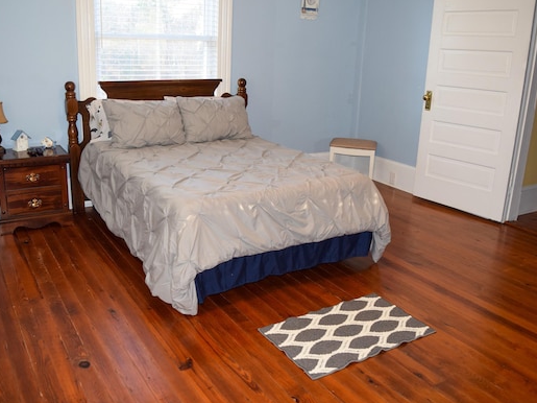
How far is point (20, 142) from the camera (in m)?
3.98
